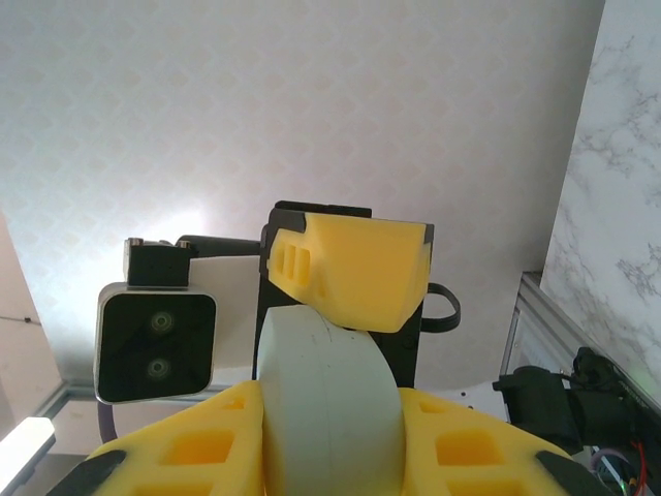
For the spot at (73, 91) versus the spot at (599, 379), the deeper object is the spot at (73, 91).
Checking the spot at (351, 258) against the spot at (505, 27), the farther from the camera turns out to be the spot at (505, 27).
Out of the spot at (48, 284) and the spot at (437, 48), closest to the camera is the spot at (437, 48).
